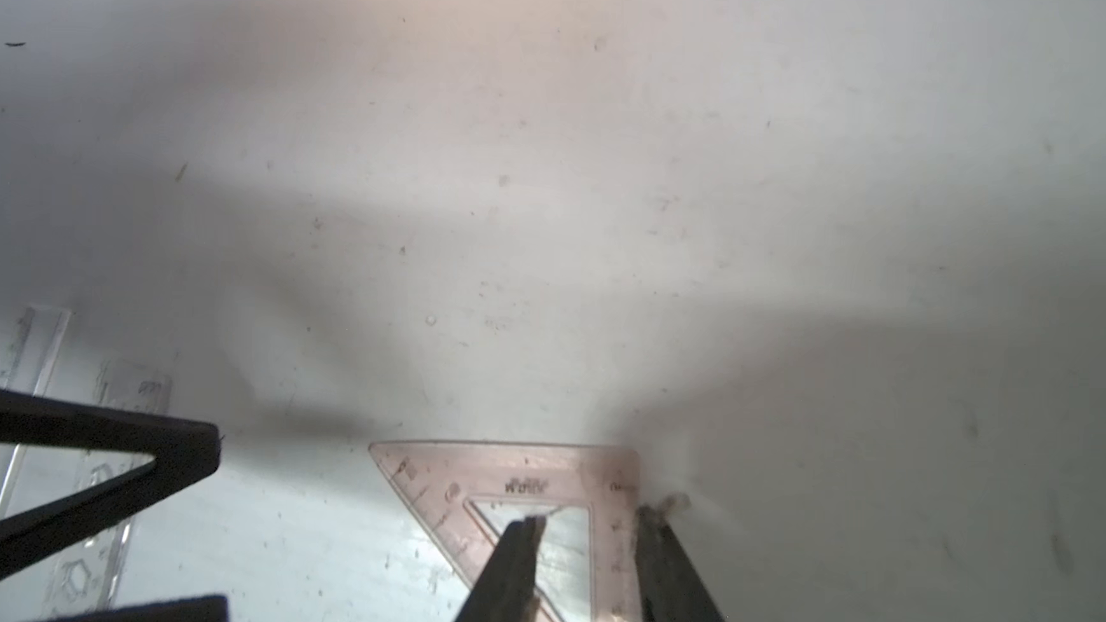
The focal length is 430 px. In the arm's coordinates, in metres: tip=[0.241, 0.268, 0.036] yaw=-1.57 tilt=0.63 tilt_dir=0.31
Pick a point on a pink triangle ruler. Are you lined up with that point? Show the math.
Pink triangle ruler: at (519, 471)
Spot straight below the gripper: (603, 503)
Gap right in the image ≈ -0.025 m
Gap up in the image ≈ 0.006 m
Image right, in the arm's axes = (cos(yaw), sin(yaw)) = (cos(-1.57), sin(-1.57)) = (0.001, -1.000)
Image up, in the arm's axes = (-sin(yaw), cos(yaw)) = (1.000, 0.001)
Move = gap right × image right + gap up × image up = -0.025 × (0.001, -1.000) + 0.006 × (1.000, 0.001) = (0.006, 0.025) m
Goal = tip + move = (0.241, 0.268) + (0.006, 0.025) = (0.247, 0.293) m
Length of the move = √(0.006² + 0.025²) = 0.026 m
Lined up (within 0.02 m)? 0.026 ≥ 0.02, so no
